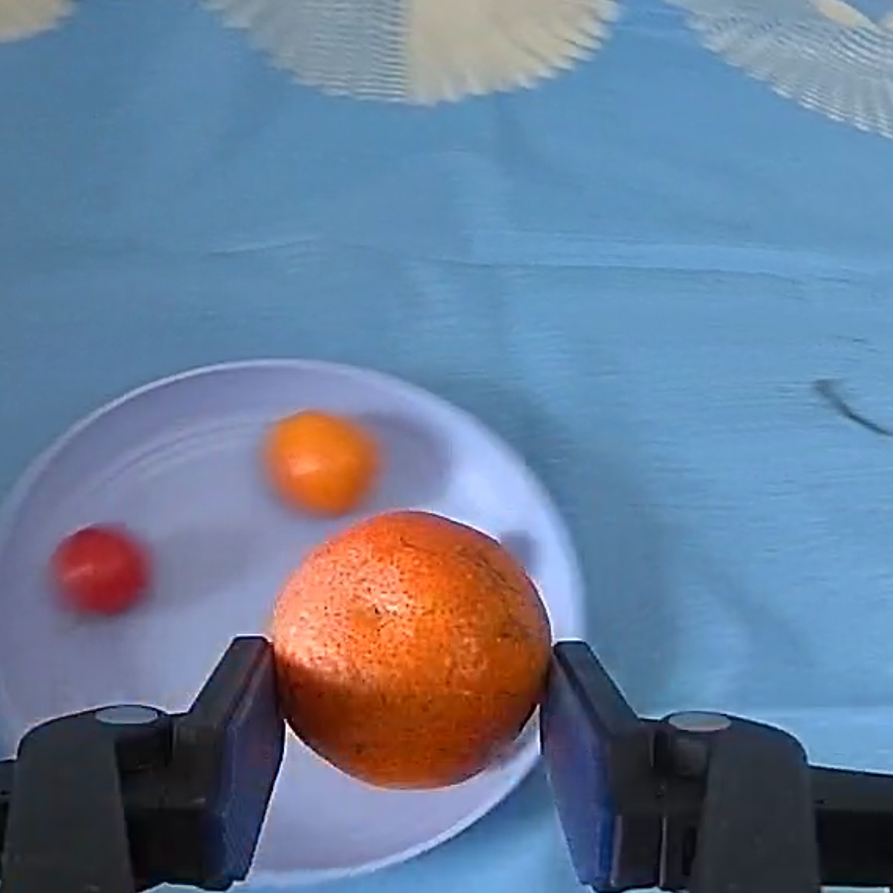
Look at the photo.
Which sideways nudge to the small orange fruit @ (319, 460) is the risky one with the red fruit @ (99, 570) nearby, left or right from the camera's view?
left
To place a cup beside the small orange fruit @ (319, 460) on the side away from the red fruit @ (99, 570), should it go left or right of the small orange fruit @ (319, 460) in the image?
right
